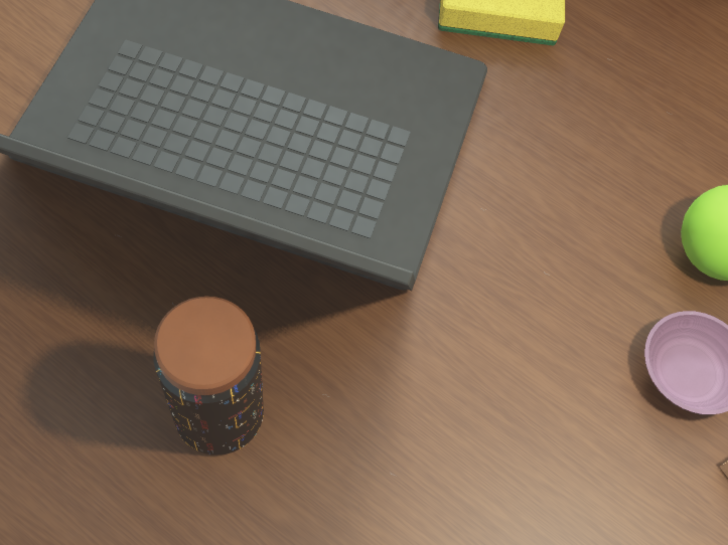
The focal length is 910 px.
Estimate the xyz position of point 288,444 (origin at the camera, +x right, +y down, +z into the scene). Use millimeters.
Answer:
(-55, 126, 663)

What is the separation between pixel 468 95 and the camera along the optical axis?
0.80m

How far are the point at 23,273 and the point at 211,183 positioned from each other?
0.16 m

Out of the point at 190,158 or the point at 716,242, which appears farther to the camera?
the point at 190,158

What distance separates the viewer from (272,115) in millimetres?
775

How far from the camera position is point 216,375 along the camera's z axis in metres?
0.53

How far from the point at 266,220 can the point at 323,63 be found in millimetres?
167

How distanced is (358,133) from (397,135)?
3.3cm

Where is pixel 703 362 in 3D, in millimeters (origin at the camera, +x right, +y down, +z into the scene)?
(267, 71, 716)

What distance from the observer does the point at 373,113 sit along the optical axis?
78.6 cm

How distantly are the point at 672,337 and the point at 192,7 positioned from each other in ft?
1.65

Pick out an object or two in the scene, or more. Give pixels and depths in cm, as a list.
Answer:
- laptop (255, 120): 77.3 cm
- jar (210, 373): 53.1 cm
- bowl (699, 362): 71.6 cm

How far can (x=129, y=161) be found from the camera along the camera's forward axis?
74.4cm

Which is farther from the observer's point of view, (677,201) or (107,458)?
(677,201)

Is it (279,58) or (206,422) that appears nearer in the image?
(206,422)

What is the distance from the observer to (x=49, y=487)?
25.04 inches

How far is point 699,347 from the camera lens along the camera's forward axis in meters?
0.72

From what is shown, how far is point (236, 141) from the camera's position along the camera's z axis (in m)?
0.76
